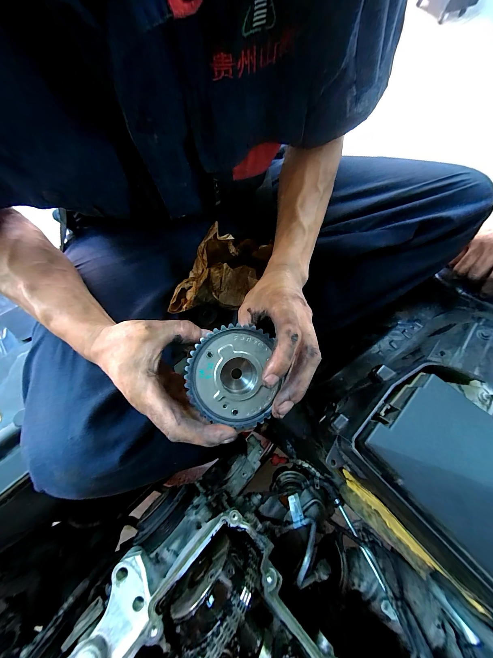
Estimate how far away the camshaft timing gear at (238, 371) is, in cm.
21.4
